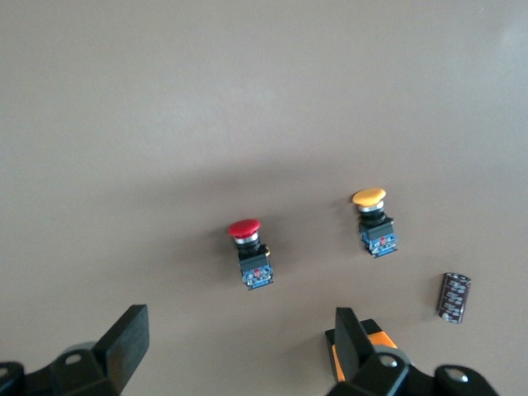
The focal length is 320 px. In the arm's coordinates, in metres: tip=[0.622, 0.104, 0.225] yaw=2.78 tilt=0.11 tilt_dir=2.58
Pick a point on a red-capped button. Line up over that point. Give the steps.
Red-capped button: at (244, 228)
Spot straight below the gripper: (235, 223)
Gap right in the picture ≈ 0.011 m
Gap up in the picture ≈ -0.004 m
Picture right, in the arm's axes = (cos(yaw), sin(yaw)) = (cos(2.78), sin(2.78)) = (-0.935, 0.354)
Picture up, in the arm's axes = (-sin(yaw), cos(yaw)) = (-0.354, -0.935)
Move = gap right × picture right + gap up × picture up = 0.011 × (-0.935, 0.354) + (-0.004) × (-0.354, -0.935) = (-0.009, 0.008) m
Target = tip + move = (0.622, 0.104) + (-0.009, 0.008) = (0.613, 0.112) m
Length of the move = √((-0.009)² + 0.008²) = 0.012 m
Lined up to begin with (within 0.02 m)? 0.012 < 0.02, so yes
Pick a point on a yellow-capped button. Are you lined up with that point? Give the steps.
Yellow-capped button: at (367, 198)
Spot straight below the gripper: (235, 223)
Gap right in the picture ≈ 0.159 m
Gap up in the picture ≈ 0.029 m
Picture right, in the arm's axes = (cos(yaw), sin(yaw)) = (cos(2.78), sin(2.78)) = (-0.935, 0.354)
Picture up, in the arm's axes = (-sin(yaw), cos(yaw)) = (-0.354, -0.935)
Move = gap right × picture right + gap up × picture up = 0.159 × (-0.935, 0.354) + 0.029 × (-0.354, -0.935) = (-0.159, 0.029) m
Target = tip + move = (0.622, 0.104) + (-0.159, 0.029) = (0.463, 0.133) m
Length of the move = √((-0.159)² + 0.029²) = 0.162 m
Lined up (within 0.02 m)? 0.162 ≥ 0.02, so no
